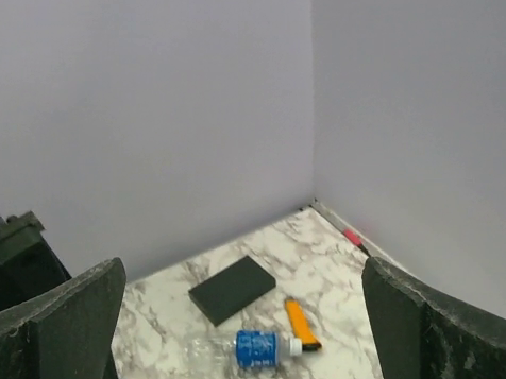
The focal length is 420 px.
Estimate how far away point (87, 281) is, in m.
0.118
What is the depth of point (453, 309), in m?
0.093
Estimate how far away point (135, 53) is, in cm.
72.5
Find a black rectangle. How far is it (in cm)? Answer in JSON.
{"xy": [245, 281], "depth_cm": 88.7}
